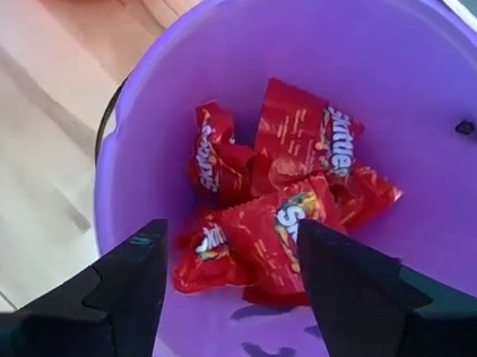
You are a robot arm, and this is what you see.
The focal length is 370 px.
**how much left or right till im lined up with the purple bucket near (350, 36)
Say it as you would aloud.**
two inches to the right

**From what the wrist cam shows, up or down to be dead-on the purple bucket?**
up

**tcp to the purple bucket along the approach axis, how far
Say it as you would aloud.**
three inches

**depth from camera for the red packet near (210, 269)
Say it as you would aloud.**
eight inches

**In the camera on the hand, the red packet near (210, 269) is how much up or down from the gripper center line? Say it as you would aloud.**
three inches down

